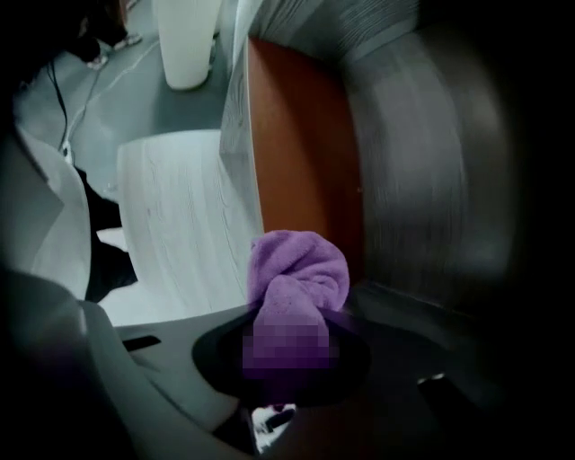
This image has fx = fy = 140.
[INFO] distance camera to point (392, 222): 13.1 centimeters
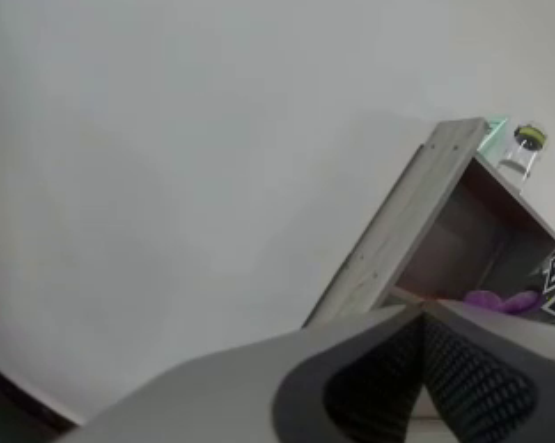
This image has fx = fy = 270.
[INFO] distance camera to point (509, 78): 35.7 centimeters
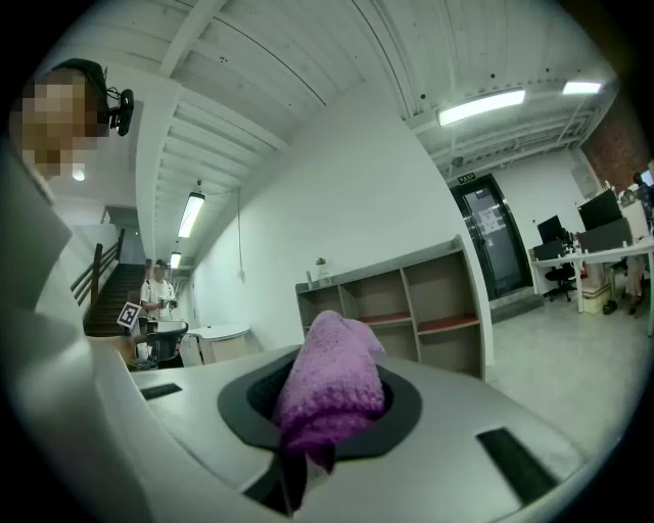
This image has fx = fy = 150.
[INFO] distance camera to point (342, 218): 94.8 centimeters
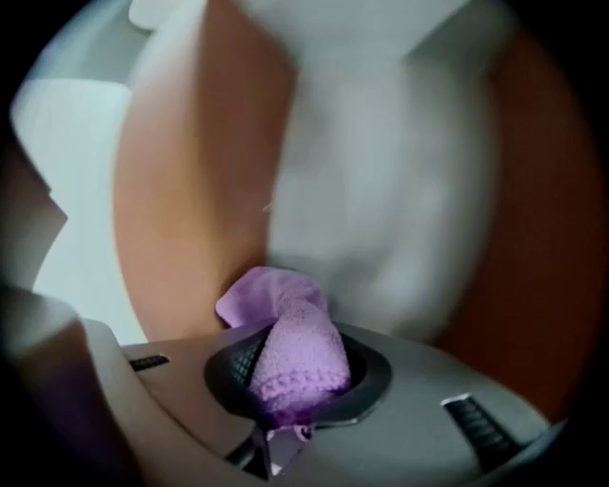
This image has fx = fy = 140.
[INFO] distance camera to point (362, 135): 10.9 centimeters
